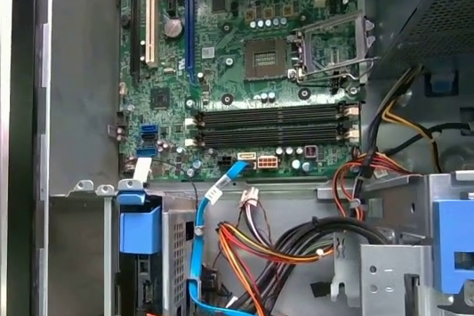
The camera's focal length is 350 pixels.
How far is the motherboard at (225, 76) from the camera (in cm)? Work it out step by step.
True span ≈ 24.2 cm
Edges: (121, 76), (361, 76)
Span in pixels = 361 − 121 = 240 px
Distance = focal length × true span / span in pixels = 350 × 24.2 / 240 = 35.3 cm
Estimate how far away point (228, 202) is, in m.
0.36
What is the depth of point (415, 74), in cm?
30.3
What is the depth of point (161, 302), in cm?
23.5
